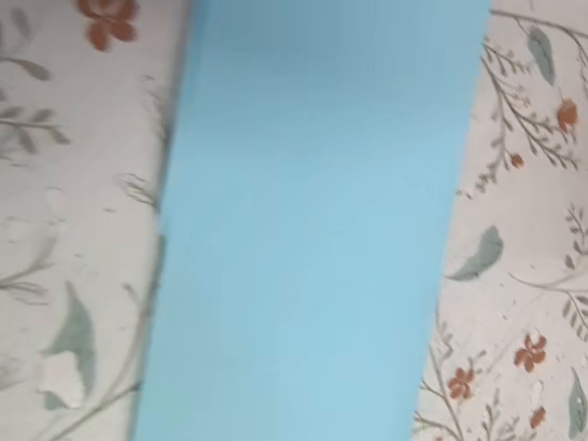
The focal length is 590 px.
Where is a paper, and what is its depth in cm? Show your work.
Pixel: (308, 245)
Edges: (160, 221), (441, 272)
Apparent size = sqrt((441 - 160)**2 + (272 - 221)**2) = 286 px
Physical size ~ 10.1 cm
Depth = focal length * physical size / apparent size = 590 * 10.1 / 286 = 20.8 cm
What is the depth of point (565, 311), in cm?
25.6
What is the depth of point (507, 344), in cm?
24.4
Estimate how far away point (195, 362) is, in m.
0.185
